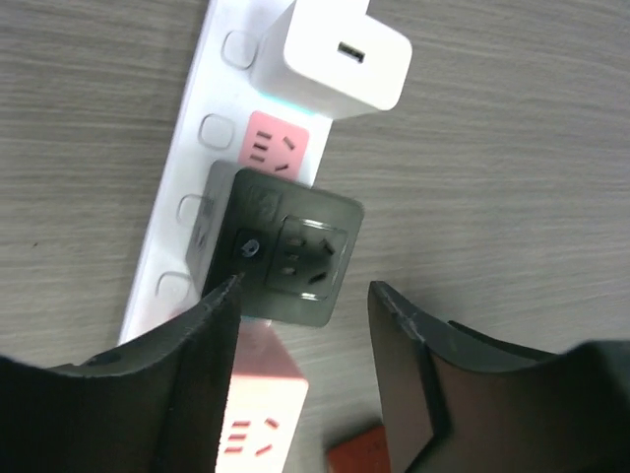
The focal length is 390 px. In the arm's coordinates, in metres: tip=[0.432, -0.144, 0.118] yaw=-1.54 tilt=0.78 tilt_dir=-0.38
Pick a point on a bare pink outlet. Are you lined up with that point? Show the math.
Bare pink outlet: at (274, 143)
Going straight down, the gripper lands at: (296, 277)
Gap right in the image ≈ 0.009 m (measured in the arm's xy plane; from this camera angle, the point appears left of the landing spot)
Gap up in the image ≈ 0.058 m
Image right, in the arm's axes = (cos(yaw), sin(yaw)) = (cos(-1.54), sin(-1.54)) = (0.031, -1.000)
Image up, in the arm's axes = (-sin(yaw), cos(yaw)) = (1.000, 0.031)
Move = gap right × image right + gap up × image up = 0.009 × (0.031, -1.000) + 0.058 × (1.000, 0.031) = (0.058, -0.007) m
Goal = tip + move = (0.432, -0.144) + (0.058, -0.007) = (0.490, -0.151) m
Length of the move = √(0.058² + (-0.007)²) = 0.058 m
Lined up (within 0.02 m)? 0.058 ≥ 0.02, so no
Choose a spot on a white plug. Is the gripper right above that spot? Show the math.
White plug: at (329, 59)
Going straight down, the gripper lands at: (296, 277)
Gap right in the image ≈ 0.014 m
Gap up in the image ≈ 0.086 m
Image right, in the arm's axes = (cos(yaw), sin(yaw)) = (cos(-1.54), sin(-1.54)) = (0.031, -1.000)
Image up, in the arm's axes = (-sin(yaw), cos(yaw)) = (1.000, 0.031)
Move = gap right × image right + gap up × image up = 0.014 × (0.031, -1.000) + 0.086 × (1.000, 0.031) = (0.086, -0.011) m
Goal = tip + move = (0.432, -0.144) + (0.086, -0.011) = (0.518, -0.155) m
Length of the move = √(0.086² + (-0.011)²) = 0.087 m
Lined up (within 0.02 m)? 0.087 ≥ 0.02, so no
